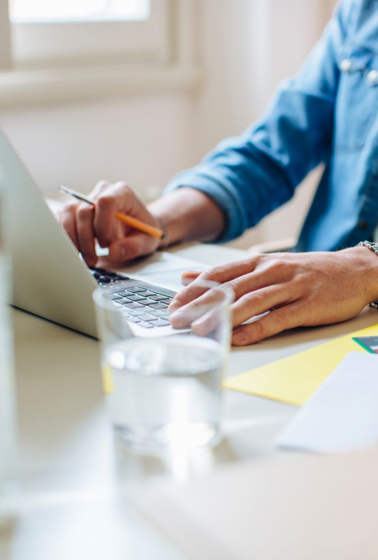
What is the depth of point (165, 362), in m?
0.465
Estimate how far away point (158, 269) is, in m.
0.928
